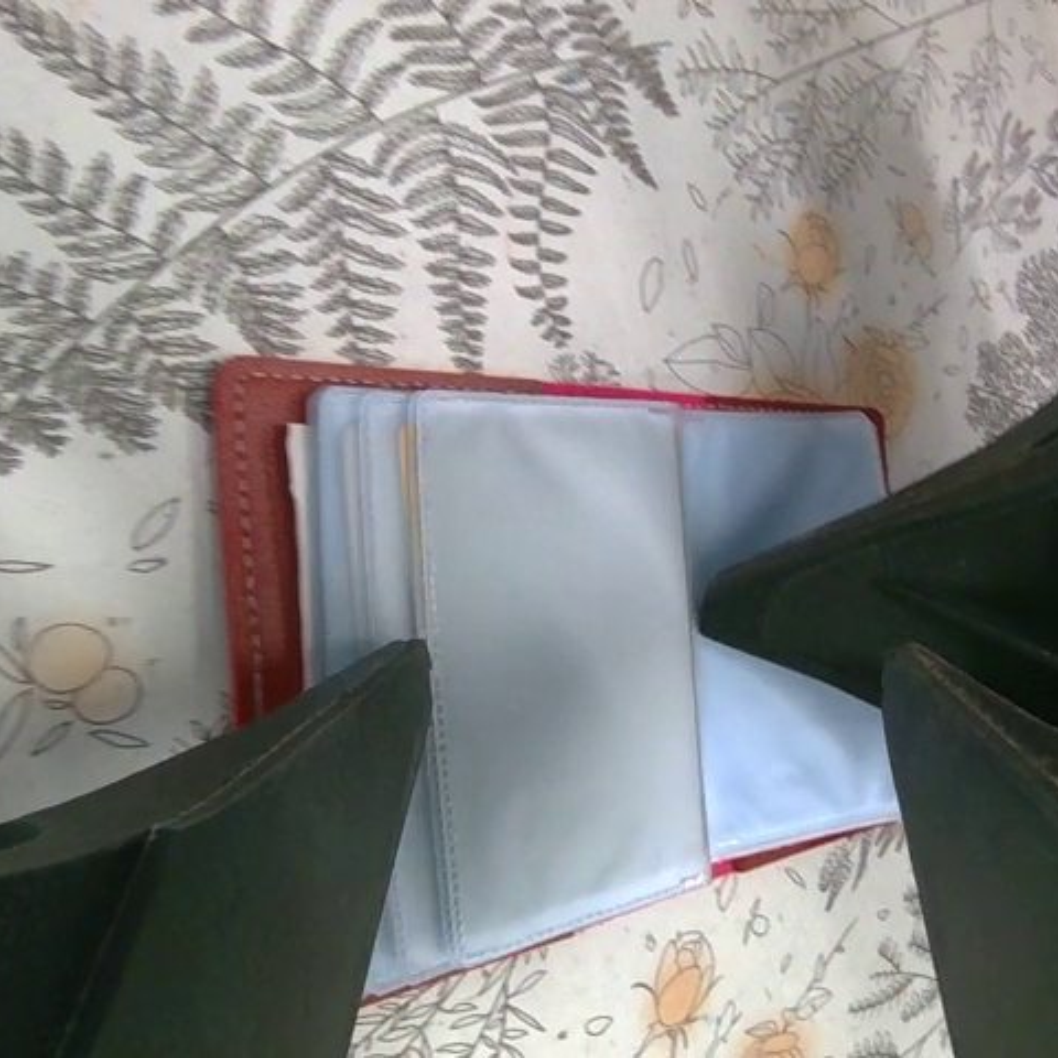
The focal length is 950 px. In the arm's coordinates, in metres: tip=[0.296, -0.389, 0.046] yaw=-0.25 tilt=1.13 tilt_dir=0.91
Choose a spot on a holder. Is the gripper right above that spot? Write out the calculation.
Holder: at (250, 530)
Where the gripper would land: (552, 655)
Gap right in the image ≈ -0.051 m
Gap up in the image ≈ 0.019 m
Image right, in the arm's axes = (cos(yaw), sin(yaw)) = (cos(-0.25), sin(-0.25)) = (0.969, -0.247)
Image up, in the arm's axes = (-sin(yaw), cos(yaw)) = (0.247, 0.969)
Move = gap right · image right + gap up · image up = -0.051 · (0.969, -0.247) + 0.019 · (0.247, 0.969) = (-0.045, 0.031) m
Target = tip + move = (0.296, -0.389) + (-0.045, 0.031) = (0.251, -0.358) m
Distance to move = √((-0.045)² + 0.031²) = 0.055 m
Lined up (within 0.02 m)? 0.055 ≥ 0.02, so no
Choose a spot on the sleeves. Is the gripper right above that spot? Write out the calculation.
Sleeves: at (547, 640)
Where the gripper would land: (552, 655)
Gap right in the image ≈ -0.001 m
Gap up in the image ≈ 0.002 m
Image right, in the arm's axes = (cos(yaw), sin(yaw)) = (cos(-0.25), sin(-0.25)) = (0.969, -0.247)
Image up, in the arm's axes = (-sin(yaw), cos(yaw)) = (0.247, 0.969)
Move = gap right · image right + gap up · image up = -0.001 · (0.969, -0.247) + 0.002 · (0.247, 0.969) = (0.000, 0.002) m
Target = tip + move = (0.296, -0.389) + (0.000, 0.002) = (0.296, -0.387) m
Distance to move = √(0.000² + 0.002²) = 0.002 m
Lined up (within 0.02 m)? 0.002 < 0.02, so yes
